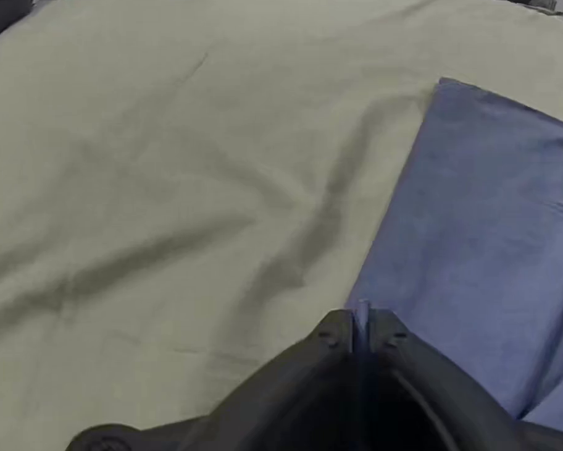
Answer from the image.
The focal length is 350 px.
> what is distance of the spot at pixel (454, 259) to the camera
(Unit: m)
Close to 0.161 meters.
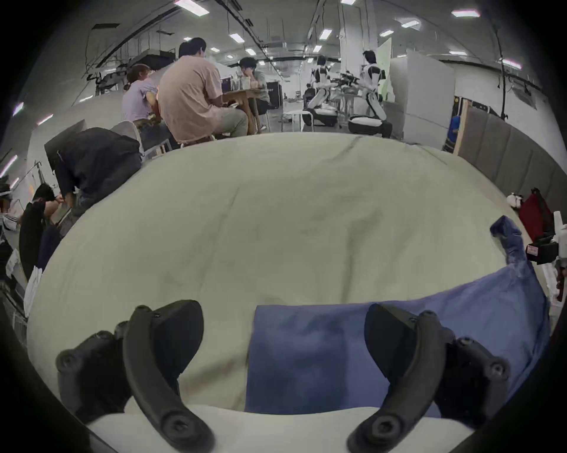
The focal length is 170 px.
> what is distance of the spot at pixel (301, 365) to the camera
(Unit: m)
Close to 0.101 meters.
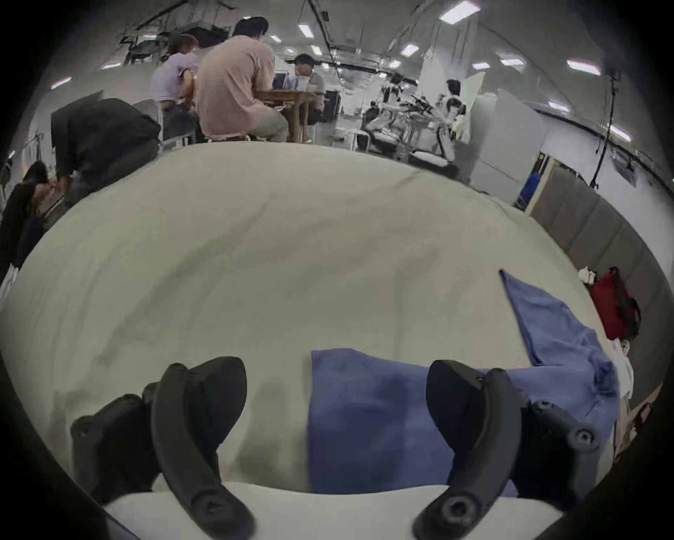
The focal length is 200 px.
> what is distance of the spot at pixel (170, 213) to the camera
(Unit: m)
Close to 0.214 meters.
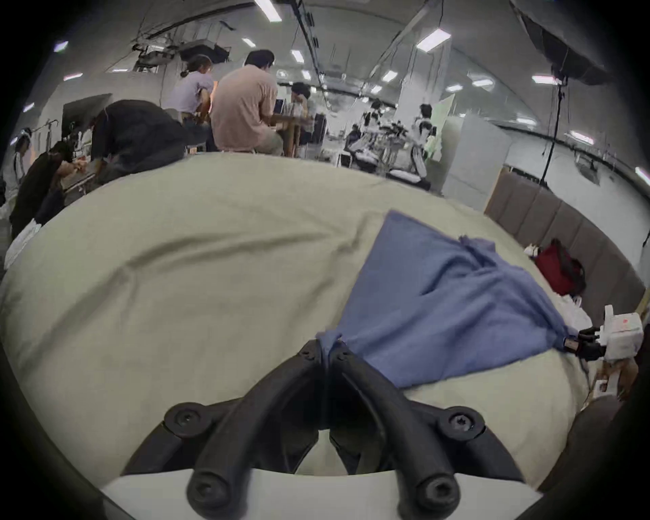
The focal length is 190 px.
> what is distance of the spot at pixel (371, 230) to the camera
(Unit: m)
Close to 0.339 meters.
